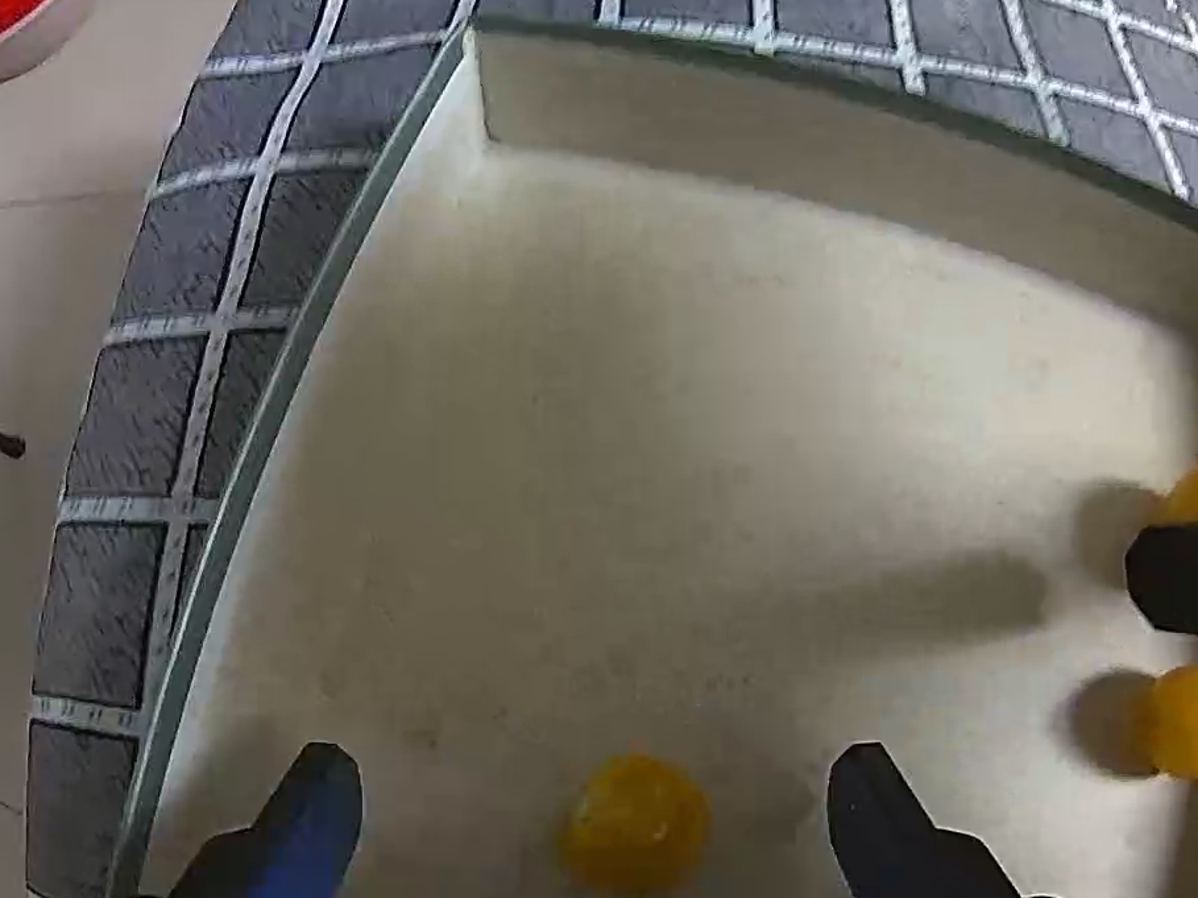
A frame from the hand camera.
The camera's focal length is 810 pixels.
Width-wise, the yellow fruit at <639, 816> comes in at 0.020 m.
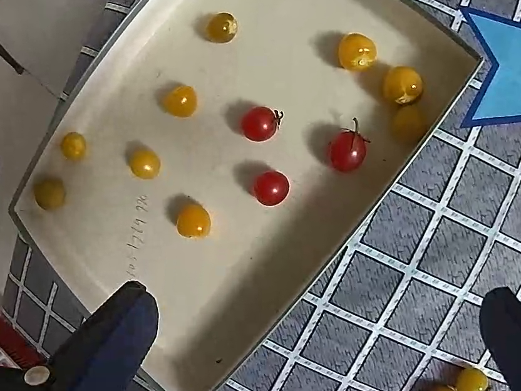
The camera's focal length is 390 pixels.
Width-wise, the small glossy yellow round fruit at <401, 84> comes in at 0.025 m.
